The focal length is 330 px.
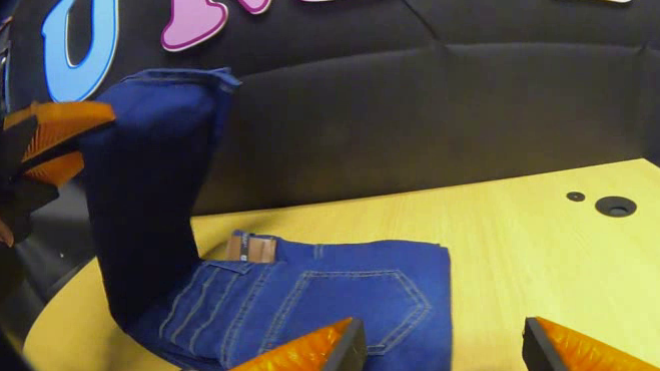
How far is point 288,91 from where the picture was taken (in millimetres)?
419

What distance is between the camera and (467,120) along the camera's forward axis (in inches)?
15.18

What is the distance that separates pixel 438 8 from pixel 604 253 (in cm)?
36.5

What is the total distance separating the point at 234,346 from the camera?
0.244 m

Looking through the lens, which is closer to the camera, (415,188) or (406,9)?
(406,9)

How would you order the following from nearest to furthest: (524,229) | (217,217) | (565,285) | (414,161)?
(565,285), (524,229), (414,161), (217,217)

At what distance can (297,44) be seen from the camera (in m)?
0.376

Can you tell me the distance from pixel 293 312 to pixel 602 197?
396 millimetres

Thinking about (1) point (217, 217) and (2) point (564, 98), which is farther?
(1) point (217, 217)

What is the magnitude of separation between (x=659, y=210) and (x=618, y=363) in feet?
1.088

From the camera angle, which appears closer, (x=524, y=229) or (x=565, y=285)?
(x=565, y=285)

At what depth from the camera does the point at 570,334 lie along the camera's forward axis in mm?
93

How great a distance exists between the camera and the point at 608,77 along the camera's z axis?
0.938 ft

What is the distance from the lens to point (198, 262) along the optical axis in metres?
0.383

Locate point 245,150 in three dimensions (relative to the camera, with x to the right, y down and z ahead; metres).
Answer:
(-0.137, -0.060, 0.499)

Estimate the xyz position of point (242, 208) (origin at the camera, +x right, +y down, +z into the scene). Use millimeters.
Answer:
(-164, 46, 579)

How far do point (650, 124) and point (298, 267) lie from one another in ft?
1.820

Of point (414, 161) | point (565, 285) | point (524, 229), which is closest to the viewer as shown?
point (565, 285)

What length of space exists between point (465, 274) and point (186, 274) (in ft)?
1.073

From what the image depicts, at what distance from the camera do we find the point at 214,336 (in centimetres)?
26.0

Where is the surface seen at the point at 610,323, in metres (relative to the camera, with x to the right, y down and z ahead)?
(0.202, 0.127, 0.152)

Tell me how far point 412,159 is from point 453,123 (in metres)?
0.085

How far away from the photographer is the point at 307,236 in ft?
1.489
